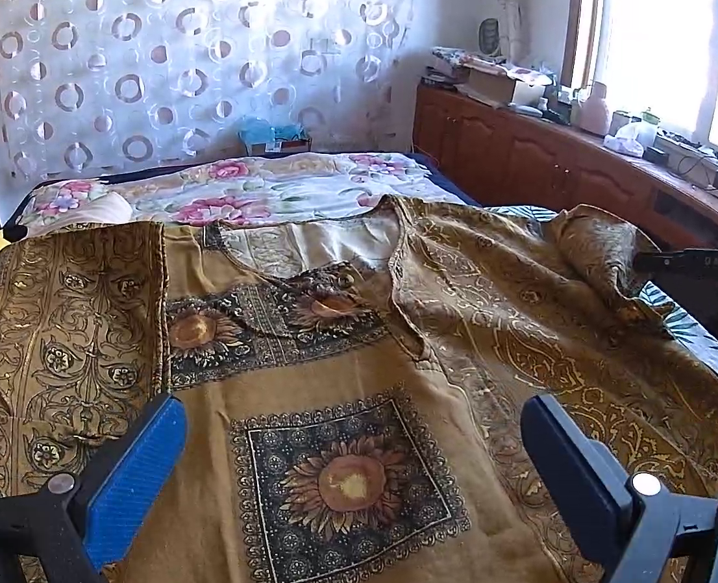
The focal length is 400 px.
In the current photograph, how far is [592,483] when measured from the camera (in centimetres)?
6.6

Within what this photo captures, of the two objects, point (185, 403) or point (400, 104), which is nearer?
point (185, 403)

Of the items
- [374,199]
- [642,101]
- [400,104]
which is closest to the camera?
[374,199]

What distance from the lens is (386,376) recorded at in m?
0.24

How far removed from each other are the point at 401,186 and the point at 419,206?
88.8 centimetres

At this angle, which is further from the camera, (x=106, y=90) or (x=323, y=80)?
(x=323, y=80)

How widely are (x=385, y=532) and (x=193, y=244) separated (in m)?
0.28

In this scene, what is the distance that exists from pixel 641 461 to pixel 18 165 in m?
2.36

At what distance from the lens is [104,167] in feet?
5.38

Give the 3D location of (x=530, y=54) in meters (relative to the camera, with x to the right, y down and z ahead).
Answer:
(0.938, -1.284, 1.767)

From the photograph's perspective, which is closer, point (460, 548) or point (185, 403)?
point (460, 548)

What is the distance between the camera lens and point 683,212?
95.8 cm

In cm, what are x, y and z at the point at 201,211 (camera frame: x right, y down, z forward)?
(-42.3, -21.5, 100.8)

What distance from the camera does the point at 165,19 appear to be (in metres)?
1.39

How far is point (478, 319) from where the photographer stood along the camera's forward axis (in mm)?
278

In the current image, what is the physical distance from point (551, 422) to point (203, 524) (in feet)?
0.48

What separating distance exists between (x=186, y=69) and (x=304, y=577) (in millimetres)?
2023

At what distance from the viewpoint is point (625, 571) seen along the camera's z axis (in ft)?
0.13

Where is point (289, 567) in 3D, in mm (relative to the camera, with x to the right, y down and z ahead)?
(-29, 118, 141)

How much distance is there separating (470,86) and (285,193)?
4.034 ft

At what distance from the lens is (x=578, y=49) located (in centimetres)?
149.5

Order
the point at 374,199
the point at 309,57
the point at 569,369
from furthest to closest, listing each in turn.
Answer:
the point at 309,57
the point at 374,199
the point at 569,369

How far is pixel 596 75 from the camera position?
152.4 cm
